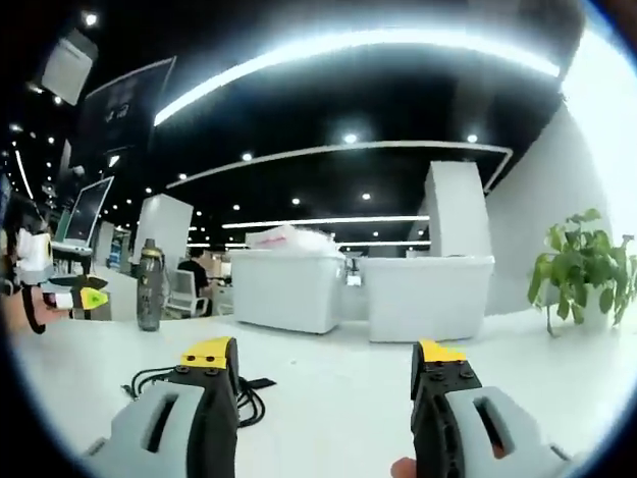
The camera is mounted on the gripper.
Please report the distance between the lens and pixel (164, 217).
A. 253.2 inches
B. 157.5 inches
B
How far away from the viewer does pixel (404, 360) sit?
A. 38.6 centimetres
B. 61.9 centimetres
A
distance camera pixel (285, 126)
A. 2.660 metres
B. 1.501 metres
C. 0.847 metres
A
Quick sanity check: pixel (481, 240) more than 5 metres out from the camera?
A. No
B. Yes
A
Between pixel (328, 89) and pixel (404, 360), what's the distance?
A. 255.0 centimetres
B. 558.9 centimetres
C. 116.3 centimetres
A
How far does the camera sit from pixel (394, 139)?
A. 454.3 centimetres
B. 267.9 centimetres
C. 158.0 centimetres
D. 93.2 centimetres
B
